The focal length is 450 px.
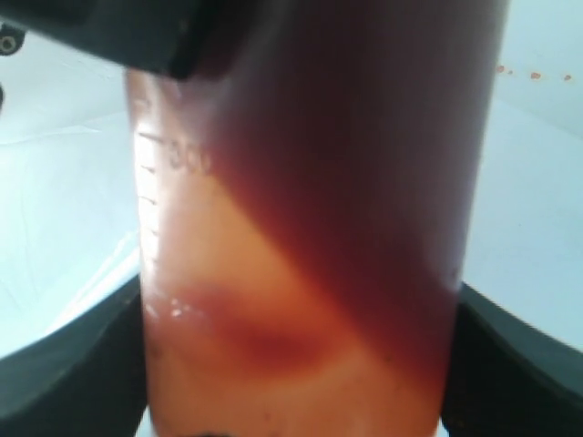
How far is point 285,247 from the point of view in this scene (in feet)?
0.235

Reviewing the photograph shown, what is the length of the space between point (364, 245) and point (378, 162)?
0.014 m

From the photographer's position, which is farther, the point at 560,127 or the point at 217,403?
the point at 560,127

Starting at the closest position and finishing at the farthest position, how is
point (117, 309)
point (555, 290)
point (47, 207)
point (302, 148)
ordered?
point (302, 148) → point (117, 309) → point (555, 290) → point (47, 207)

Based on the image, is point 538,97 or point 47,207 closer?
point 538,97

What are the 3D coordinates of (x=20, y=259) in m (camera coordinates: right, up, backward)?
(-0.308, -0.069, -0.518)

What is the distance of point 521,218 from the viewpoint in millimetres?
379

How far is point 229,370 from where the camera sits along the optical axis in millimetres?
81

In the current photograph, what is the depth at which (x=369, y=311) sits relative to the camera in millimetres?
79

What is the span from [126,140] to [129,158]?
0.023 metres

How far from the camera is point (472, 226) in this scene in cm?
39.1

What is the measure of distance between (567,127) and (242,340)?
39.9 centimetres

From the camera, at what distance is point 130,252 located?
1.557ft

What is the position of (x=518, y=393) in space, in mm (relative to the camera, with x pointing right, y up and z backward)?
(39, -34, -78)

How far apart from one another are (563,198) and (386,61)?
0.373 metres

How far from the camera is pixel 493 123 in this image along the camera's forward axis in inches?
15.79

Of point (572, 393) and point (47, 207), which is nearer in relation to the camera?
point (572, 393)

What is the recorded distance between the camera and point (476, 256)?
0.384m

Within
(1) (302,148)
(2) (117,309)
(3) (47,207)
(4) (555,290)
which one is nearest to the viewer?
(1) (302,148)

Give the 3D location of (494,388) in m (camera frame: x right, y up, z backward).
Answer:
(0.038, -0.036, -0.085)

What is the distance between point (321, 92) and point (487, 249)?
362mm

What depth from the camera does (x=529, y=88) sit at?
400mm
